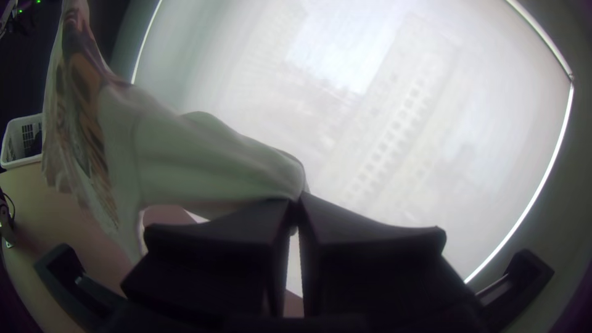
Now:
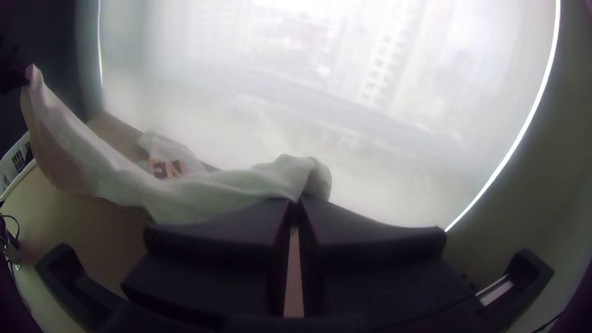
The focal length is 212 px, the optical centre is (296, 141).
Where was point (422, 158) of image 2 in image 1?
hidden
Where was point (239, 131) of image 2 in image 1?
hidden
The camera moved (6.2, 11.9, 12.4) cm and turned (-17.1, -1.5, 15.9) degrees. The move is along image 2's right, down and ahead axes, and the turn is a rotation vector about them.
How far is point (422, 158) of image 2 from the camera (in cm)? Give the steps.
Same point in image 1: hidden, so can't triangulate
Estimated depth ≈ 56.9 cm
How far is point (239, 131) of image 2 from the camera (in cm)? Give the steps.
Same point in image 1: hidden, so can't triangulate
Estimated depth ≈ 70.0 cm
